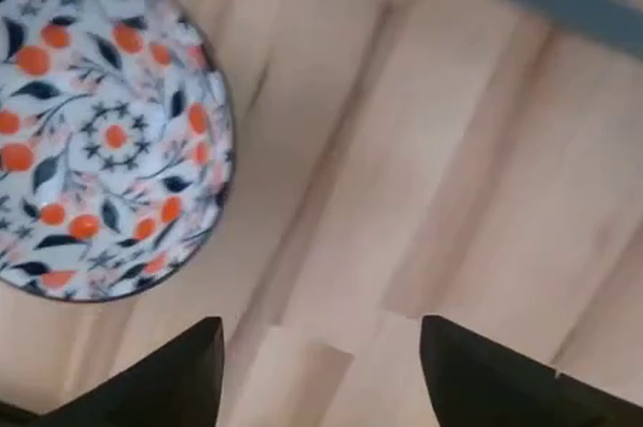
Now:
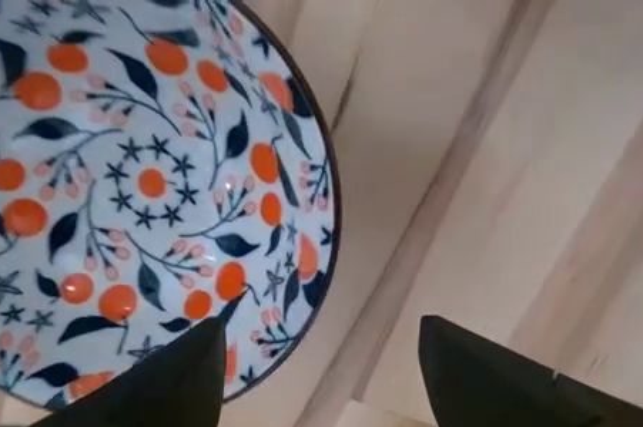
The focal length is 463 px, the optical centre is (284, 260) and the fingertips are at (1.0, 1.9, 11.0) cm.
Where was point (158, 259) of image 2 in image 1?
[118, 196]
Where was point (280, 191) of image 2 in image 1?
[207, 138]
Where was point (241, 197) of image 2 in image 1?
[182, 147]
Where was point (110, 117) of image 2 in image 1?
[85, 84]
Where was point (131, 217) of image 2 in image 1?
[99, 163]
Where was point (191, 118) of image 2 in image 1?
[147, 87]
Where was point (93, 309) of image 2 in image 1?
[64, 230]
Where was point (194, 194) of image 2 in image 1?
[148, 145]
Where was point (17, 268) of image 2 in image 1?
[8, 193]
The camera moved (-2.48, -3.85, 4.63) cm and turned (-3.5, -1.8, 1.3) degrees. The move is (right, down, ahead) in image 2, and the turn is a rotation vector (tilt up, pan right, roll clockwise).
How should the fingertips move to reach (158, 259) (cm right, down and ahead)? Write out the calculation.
Same point in image 1: (118, 196)
Lens distortion: small
With the camera's turn undone = (118, 196) rotated by (3.5, 1.8, -1.3) degrees = (131, 171)
Disparity in y = 171 - 259 = -88 px
Pixels from centre = 171 - 260 = -89 px
Depth = (focal length × move down - pixels from centre × move ahead) / disparity = (463 × (-3.85) - (-89) × 4.63) / (-88) = (-1782.55 - (-412.07)) / (-88) = -1370.48 / (-88) = 15.6 cm
Right of the camera = (x - centre x) × depth / focal length = (158 - 284) × 15.6 / 463 = -4.2 cm
Down from the camera = (y - centre y) × depth / focal length = (259 - 260) × 15.6 / 463 = 0.0 cm
Offset = (right, down, depth) - fingertips = (-4.2, 0.0, 15.6) - (1.0, 1.9, 11.0) = (-5.2, -1.9, 4.6) cm
Would the fingertips close on that exact spot? no
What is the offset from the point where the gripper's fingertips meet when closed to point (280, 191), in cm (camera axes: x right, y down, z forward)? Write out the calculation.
Same point in image 1: (207, 138)
Lens distortion: small
With the camera's turn undone = (207, 138) rotated by (3.5, 1.8, -1.3) degrees = (218, 110)
Disparity in y = 110 - 191 = -81 px
Pixels from centre = 110 - 260 = -150 px
Depth = (focal length × move down - pixels from centre × move ahead) / disparity = (463 × (-3.85) - (-150) × 4.63) / (-81) = (-1782.55 - (-694.5)) / (-81) = -1088.05 / (-81) = 13.4 cm
Right of the camera = (x - centre x) × depth / focal length = (280 - 284) × 13.4 / 463 = -0.1 cm
Down from the camera = (y - centre y) × depth / focal length = (191 - 260) × 13.4 / 463 = -2.0 cm
Offset = (right, down, depth) - fingertips = (-0.1, -2.0, 13.4) - (1.0, 1.9, 11.0) = (-1.1, -3.9, 2.4) cm
Would the fingertips close on that exact spot? no
